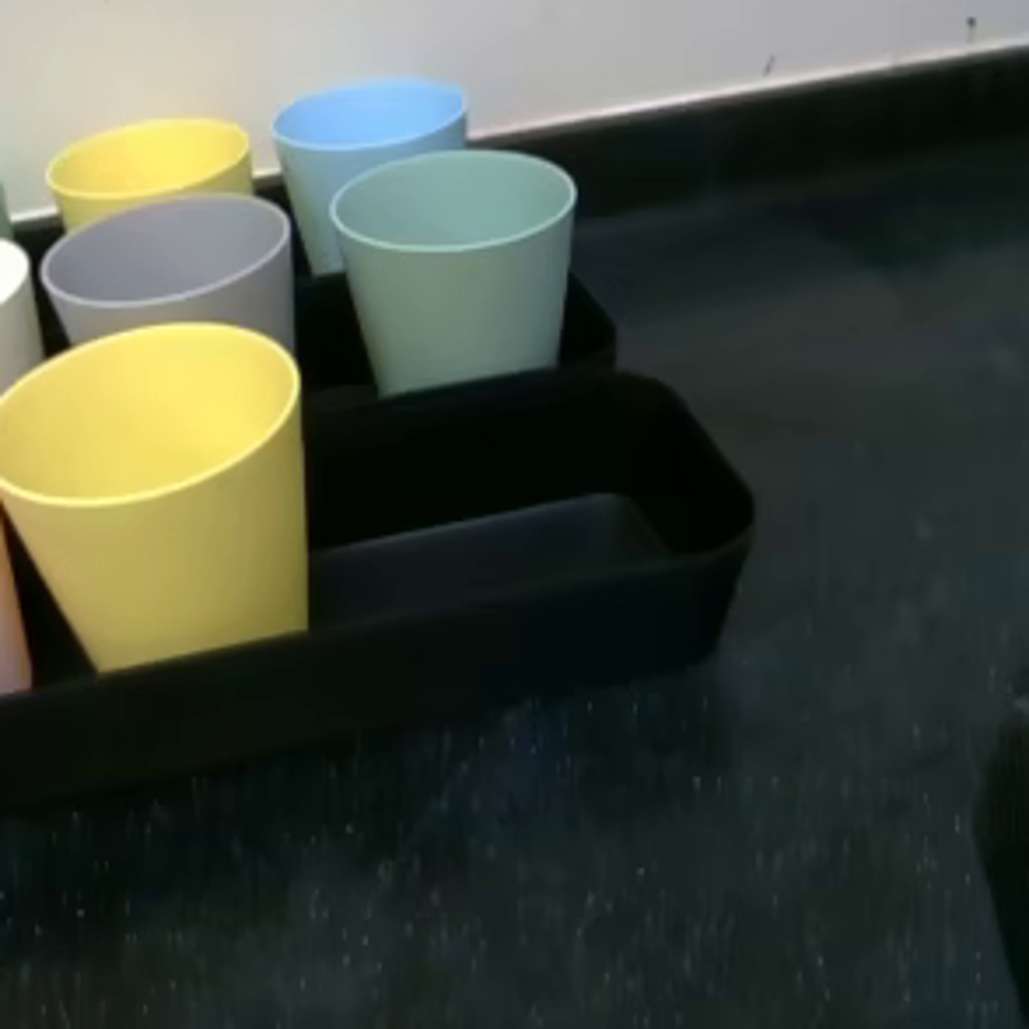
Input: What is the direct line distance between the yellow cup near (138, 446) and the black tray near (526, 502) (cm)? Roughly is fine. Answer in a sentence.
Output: It comes to 12 centimetres.
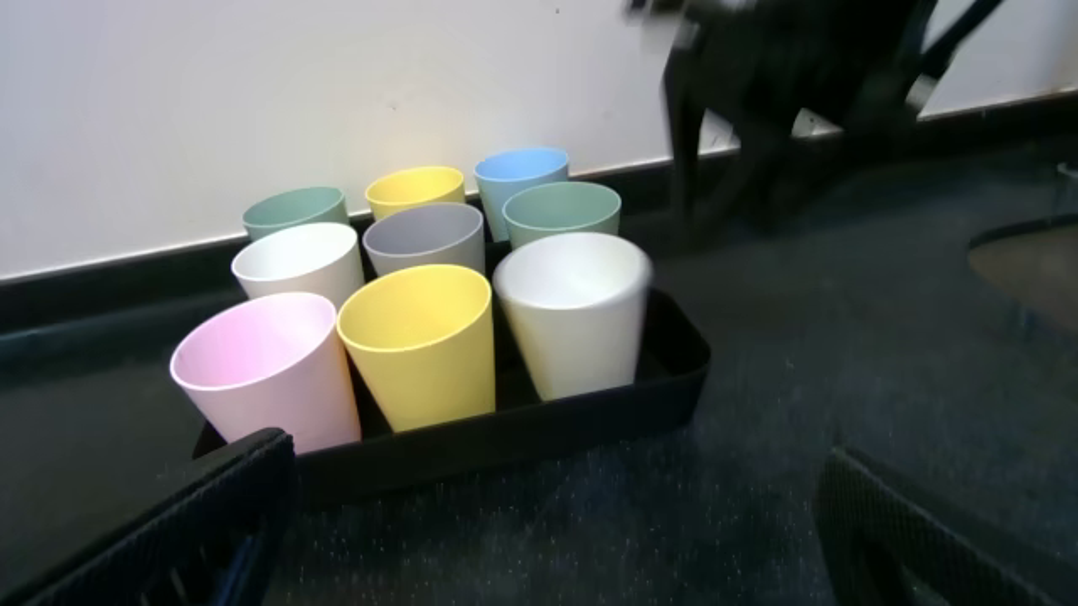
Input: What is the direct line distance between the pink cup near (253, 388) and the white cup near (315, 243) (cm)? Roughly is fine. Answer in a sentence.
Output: It comes to 16 centimetres.
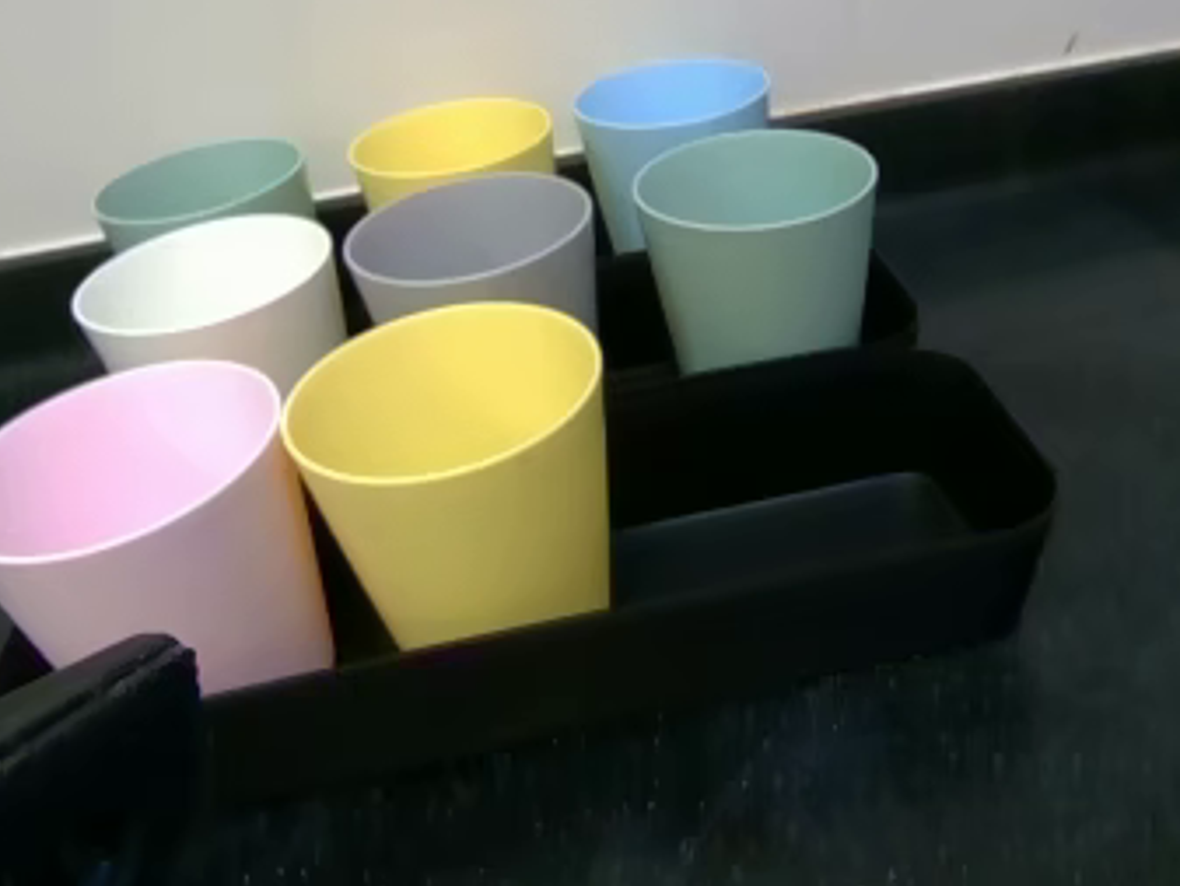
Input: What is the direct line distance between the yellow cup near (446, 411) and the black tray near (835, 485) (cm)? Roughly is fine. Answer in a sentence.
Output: It comes to 13 centimetres.
